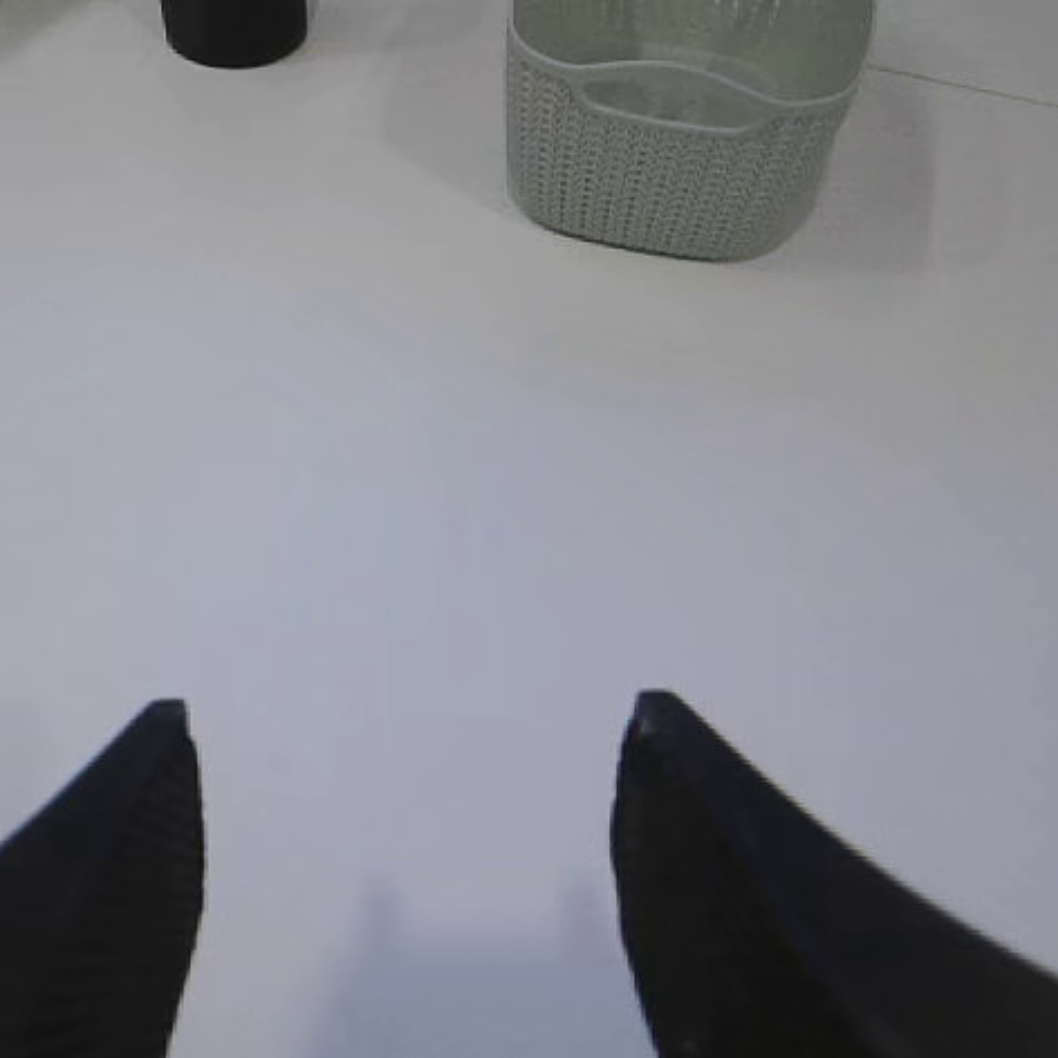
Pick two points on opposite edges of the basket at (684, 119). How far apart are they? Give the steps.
Physical span ~ 13.8 cm
Opposite edges: (507, 131), (839, 131)
Apparent span = 839 - 507 = 332 px
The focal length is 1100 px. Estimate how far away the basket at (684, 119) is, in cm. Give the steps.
Distance = focal length * physical span / apparent span = 1100 * 13.8 / 332 = 45.7 cm
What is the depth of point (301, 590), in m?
0.392
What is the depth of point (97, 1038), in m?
0.083
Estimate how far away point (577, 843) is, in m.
0.336
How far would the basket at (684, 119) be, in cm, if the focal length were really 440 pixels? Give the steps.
Distance = focal length * physical span / apparent span = 440 * 13.8 / 332 = 18.3 cm
